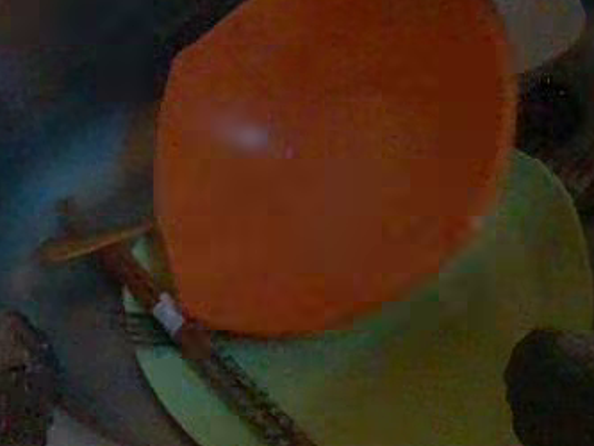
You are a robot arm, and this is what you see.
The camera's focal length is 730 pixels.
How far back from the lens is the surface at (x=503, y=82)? Roughly 284 mm.
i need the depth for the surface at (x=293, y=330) 322 mm or so.
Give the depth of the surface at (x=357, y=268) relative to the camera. 317 mm from the camera.
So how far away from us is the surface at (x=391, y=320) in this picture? Roughly 333 mm from the viewpoint.
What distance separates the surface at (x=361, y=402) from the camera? Estimated at 310 mm.
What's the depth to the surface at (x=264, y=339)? About 333 mm from the camera.
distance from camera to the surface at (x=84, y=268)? Somewhere near 375 mm.
